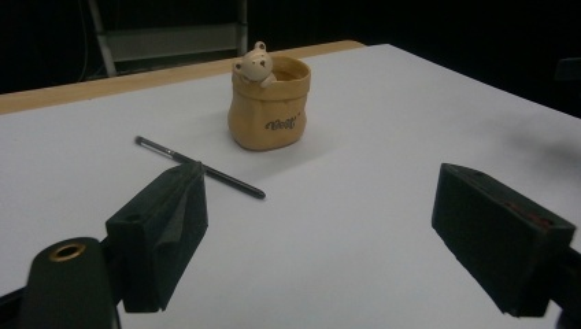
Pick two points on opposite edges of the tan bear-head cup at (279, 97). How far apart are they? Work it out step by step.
Real size ≈ 7.3 cm
Endpoints: (233, 93), (306, 100)
Size in pixels = √((306 − 233)² + (100 − 93)²) = 73 px
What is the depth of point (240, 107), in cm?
29.1
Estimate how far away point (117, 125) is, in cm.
32.3
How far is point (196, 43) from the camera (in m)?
1.661
